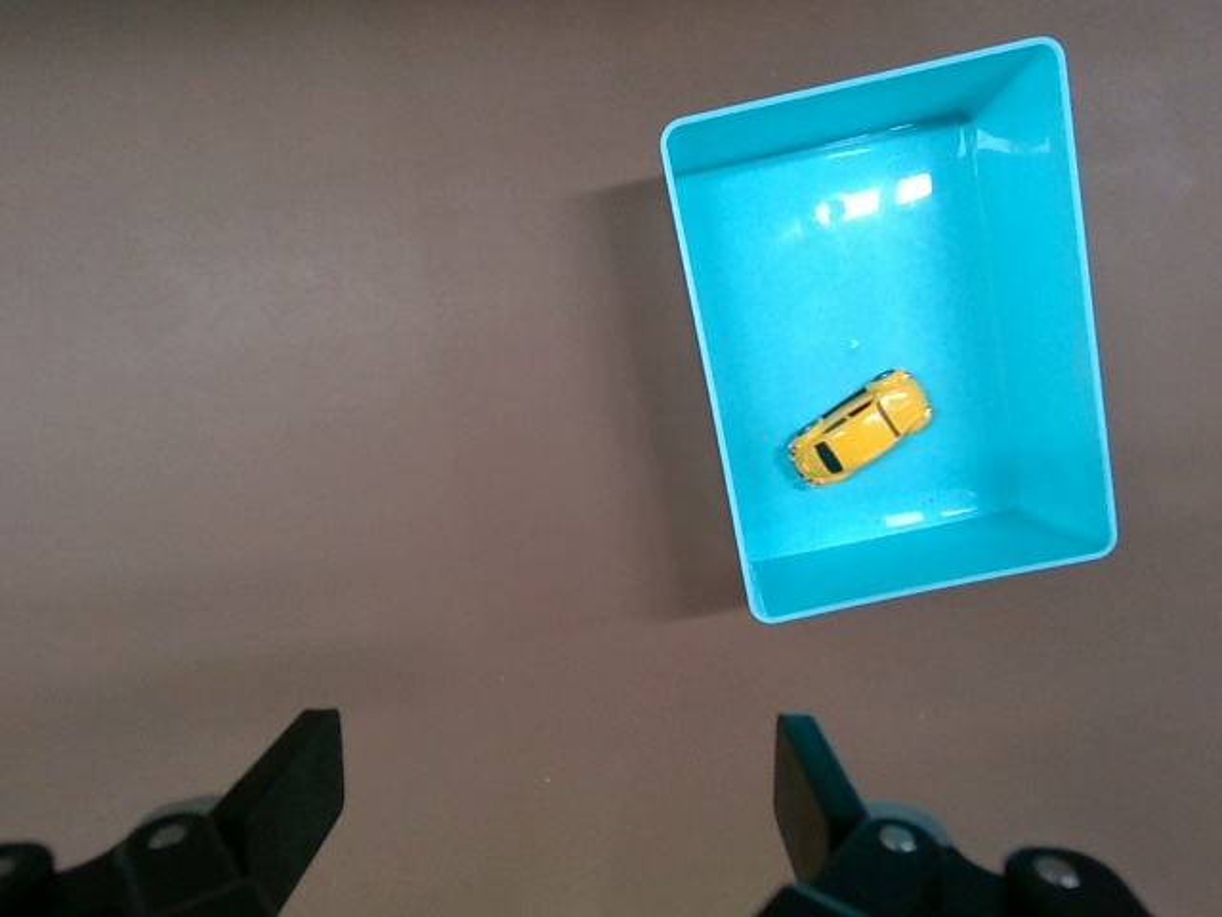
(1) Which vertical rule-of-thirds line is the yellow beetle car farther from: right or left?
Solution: left
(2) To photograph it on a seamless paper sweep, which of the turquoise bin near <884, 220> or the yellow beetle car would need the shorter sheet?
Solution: the yellow beetle car
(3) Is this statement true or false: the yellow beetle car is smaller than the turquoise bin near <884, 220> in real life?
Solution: true
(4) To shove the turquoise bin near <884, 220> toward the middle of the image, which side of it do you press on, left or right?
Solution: right
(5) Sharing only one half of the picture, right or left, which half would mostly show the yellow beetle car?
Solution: right
